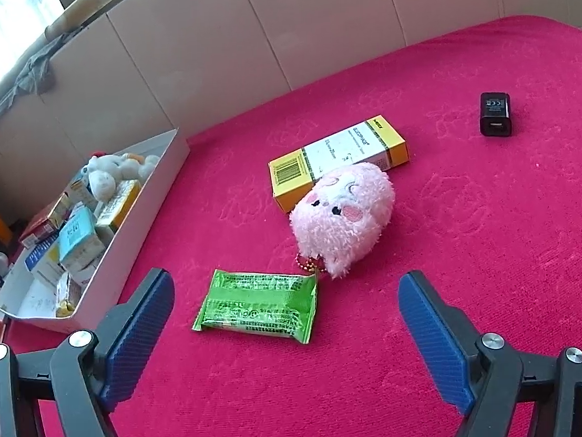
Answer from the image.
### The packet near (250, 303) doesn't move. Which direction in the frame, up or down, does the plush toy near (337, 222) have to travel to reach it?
Down.

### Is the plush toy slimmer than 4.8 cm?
No.

